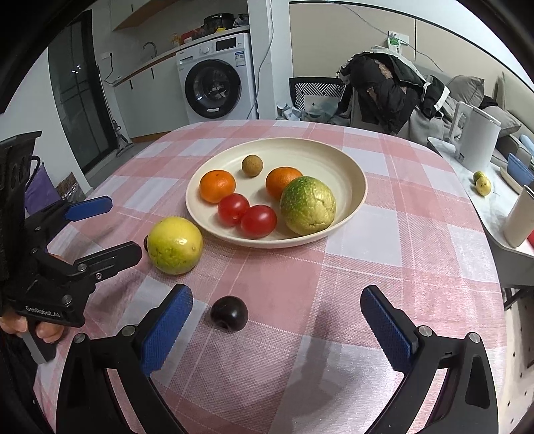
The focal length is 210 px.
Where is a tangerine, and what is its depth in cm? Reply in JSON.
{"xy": [217, 184], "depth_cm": 21.7}
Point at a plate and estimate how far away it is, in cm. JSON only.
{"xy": [317, 160], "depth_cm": 27.8}
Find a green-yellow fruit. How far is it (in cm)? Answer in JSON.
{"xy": [175, 243], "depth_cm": 14.9}
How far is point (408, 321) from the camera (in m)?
0.070
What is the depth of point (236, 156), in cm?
28.5
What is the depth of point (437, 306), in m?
0.131
